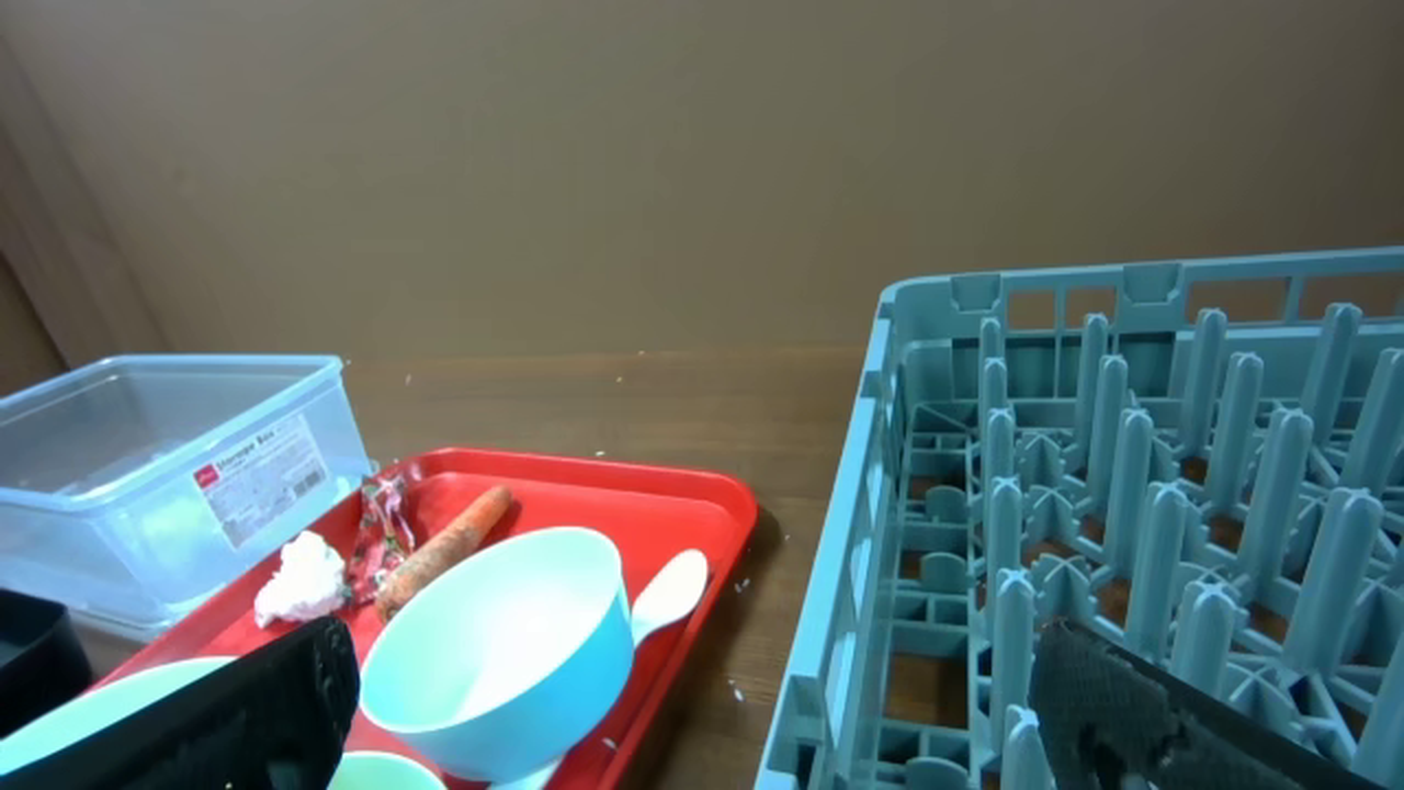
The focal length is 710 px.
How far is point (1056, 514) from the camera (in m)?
0.346
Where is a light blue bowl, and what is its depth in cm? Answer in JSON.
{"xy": [494, 672], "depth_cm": 34.1}
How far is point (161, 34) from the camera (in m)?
0.701
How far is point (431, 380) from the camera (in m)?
0.731
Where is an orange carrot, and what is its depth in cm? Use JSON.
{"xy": [461, 536], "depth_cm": 41.6}
